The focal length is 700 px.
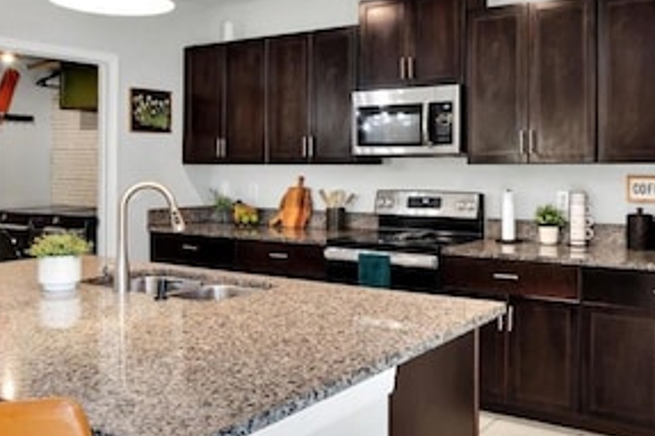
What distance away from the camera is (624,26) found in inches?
136

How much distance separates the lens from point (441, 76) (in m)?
4.08

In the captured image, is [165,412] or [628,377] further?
[628,377]

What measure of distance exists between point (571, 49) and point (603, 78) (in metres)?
0.23

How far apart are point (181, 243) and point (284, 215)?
0.75m

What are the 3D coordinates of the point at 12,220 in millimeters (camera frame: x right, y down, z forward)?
(-2650, -1, 6110)

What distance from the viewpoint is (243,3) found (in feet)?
17.8

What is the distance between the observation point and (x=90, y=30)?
4.68 meters

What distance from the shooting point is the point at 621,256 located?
350 cm

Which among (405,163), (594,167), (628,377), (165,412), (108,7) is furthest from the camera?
(405,163)

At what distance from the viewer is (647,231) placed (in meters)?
3.69

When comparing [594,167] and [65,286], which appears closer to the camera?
[65,286]

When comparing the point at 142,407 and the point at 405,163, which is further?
the point at 405,163

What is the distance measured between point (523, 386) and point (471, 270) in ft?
2.10

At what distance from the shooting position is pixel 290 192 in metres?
5.14

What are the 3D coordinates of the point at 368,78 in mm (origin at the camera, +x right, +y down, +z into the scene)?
(265, -887, 4379)

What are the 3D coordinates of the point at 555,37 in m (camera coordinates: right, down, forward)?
(1.24, -0.98, 3.68)

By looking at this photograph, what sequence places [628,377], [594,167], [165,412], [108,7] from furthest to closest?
[594,167], [628,377], [108,7], [165,412]

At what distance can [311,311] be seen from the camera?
2.14 metres

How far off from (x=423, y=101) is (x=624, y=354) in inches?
69.8

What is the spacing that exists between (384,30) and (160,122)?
193cm

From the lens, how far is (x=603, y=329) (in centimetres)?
338

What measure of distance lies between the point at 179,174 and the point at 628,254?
336 centimetres
